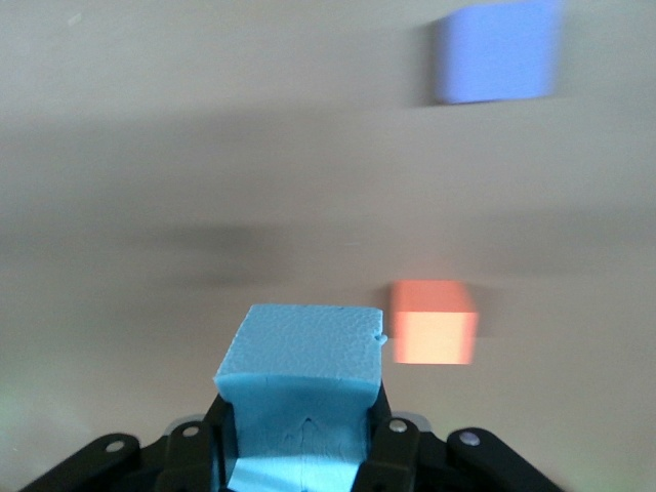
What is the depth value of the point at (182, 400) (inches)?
Approx. 20.1in.

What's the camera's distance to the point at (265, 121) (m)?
Approx. 0.352m.

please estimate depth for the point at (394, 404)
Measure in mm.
Approx. 485mm.

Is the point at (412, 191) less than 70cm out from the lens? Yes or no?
Yes.

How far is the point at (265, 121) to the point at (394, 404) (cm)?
Approx. 35.9cm.

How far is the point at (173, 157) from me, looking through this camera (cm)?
Approx. 37.2cm.

